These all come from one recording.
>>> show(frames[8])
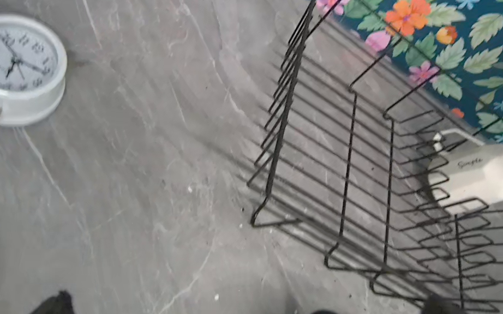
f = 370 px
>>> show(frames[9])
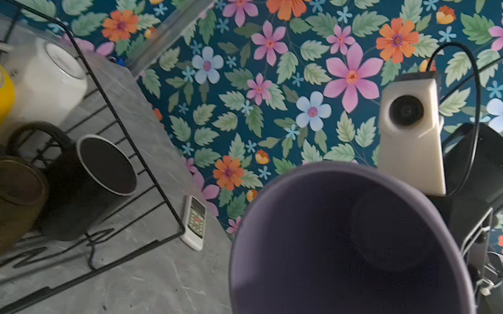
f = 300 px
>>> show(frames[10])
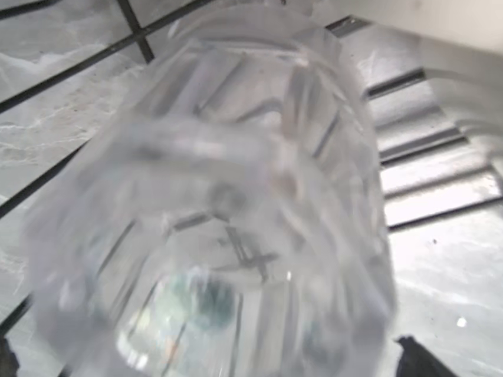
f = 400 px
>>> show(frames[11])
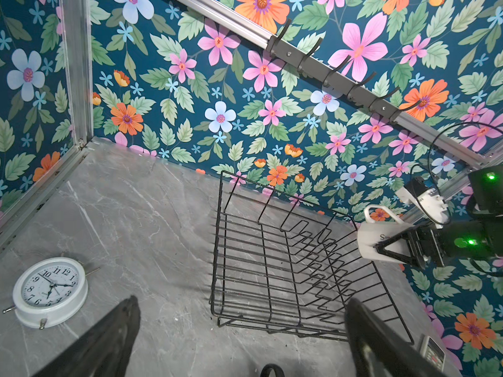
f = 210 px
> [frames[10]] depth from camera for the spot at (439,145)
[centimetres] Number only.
16.8
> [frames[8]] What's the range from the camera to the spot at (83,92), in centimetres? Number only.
37.3
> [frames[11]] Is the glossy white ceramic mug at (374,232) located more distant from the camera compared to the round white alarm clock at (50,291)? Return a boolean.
True
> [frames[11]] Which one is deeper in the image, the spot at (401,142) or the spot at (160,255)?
spot at (401,142)
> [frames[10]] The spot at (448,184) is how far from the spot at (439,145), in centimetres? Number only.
1.8
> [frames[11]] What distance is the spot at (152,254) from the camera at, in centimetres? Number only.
44.1
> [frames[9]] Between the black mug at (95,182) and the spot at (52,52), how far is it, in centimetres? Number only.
15.1
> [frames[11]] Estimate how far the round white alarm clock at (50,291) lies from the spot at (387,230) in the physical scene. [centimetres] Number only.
60.0
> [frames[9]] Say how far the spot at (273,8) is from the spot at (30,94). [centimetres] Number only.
58.7
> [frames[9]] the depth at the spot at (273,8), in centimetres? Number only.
78.8
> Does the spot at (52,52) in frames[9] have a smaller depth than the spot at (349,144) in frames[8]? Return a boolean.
True
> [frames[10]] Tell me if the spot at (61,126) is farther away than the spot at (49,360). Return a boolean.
False
